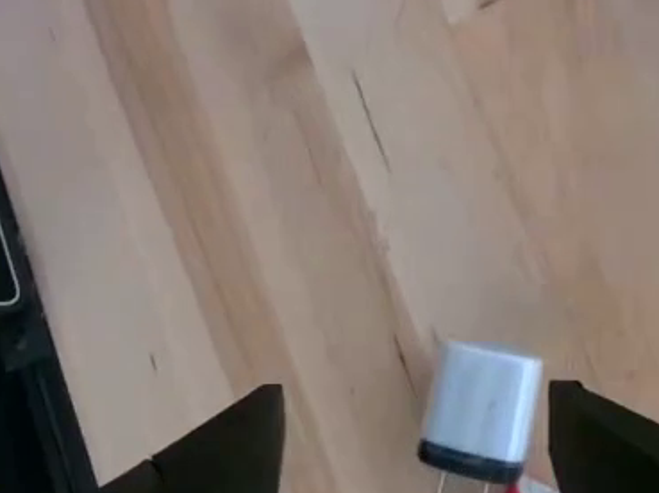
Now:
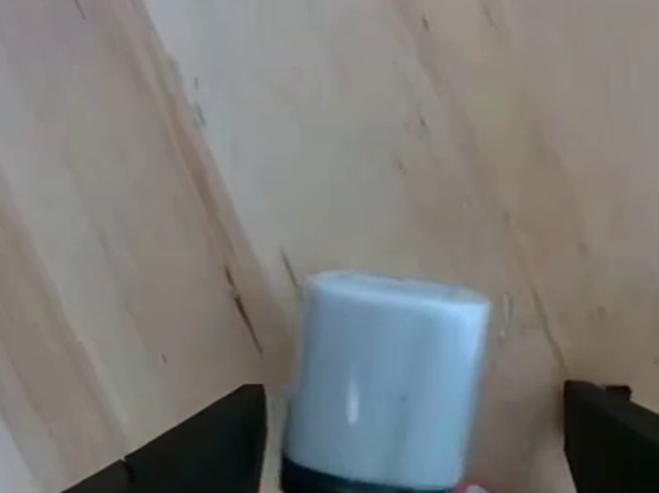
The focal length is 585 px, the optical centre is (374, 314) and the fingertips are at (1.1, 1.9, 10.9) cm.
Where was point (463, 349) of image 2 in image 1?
[526, 381]
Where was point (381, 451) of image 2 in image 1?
[476, 436]
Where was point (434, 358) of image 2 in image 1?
[510, 385]
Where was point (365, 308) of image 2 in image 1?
[472, 356]
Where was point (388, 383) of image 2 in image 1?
[482, 398]
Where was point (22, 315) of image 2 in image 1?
[267, 362]
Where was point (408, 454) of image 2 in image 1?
[492, 439]
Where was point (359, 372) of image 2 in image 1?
[467, 391]
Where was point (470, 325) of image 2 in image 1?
[531, 369]
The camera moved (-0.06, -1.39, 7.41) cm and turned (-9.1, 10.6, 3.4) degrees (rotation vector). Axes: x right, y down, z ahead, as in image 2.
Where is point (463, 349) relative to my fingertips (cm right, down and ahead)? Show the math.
Match in image 1: (526, 381)
Lens distortion: small
Without the rotation = (526, 381) rotated by (9.1, -10.6, -3.4) degrees = (415, 281)
Shift in y = 281 − 349 = -68 px
Pixels from centre = 281 − 314 = -33 px
Depth = (focal length × move down − pixels from centre × move ahead) ÷ shift = (585 × (-1.39) − (-33) × 7.41) ÷ (-68) = (-813.15 − (-244.53)) ÷ (-68) = -568.62 ÷ (-68) = 8.4 cm
Right of the camera = (x − centre x) × depth ÷ focal length = (463 − 374) × 8.4 ÷ 585 = 1.3 cm
Down from the camera = (y − centre y) × depth ÷ focal length = (349 − 314) × 8.4 ÷ 585 = 0.5 cm
From the fingertips = (right, down, depth) − fingertips = (1.3, 0.5, 8.4) − (1.1, 1.9, 10.9) = (0.2, -1.4, -2.5) cm
Between the fingers? no
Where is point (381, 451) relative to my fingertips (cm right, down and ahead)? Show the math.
Match in image 1: (476, 436)
Lens distortion: small
Without the rotation = (476, 436) rotated by (9.1, -10.6, -3.4) degrees = (370, 337)
Shift in y = 337 − 451 = -114 px
Pixels from centre = 337 − 314 = 23 px
Depth = (focal length × move down − pixels from centre × move ahead) ÷ shift = (585 × (-1.39) − 23 × 7.41) ÷ (-114) = (-813.15 − 170.43) ÷ (-114) = -983.58 ÷ (-114) = 8.6 cm
Right of the camera = (x − centre x) × depth ÷ focal length = (381 − 374) × 8.6 ÷ 585 = 0.1 cm
Down from the camera = (y − centre y) × depth ÷ focal length = (451 − 314) × 8.6 ÷ 585 = 2.0 cm
From the fingertips = (right, down, depth) − fingertips = (0.1, 2.0, 8.6) − (1.1, 1.9, 10.9) = (-1.0, 0.1, -2.3) cm
Between the fingers? yes
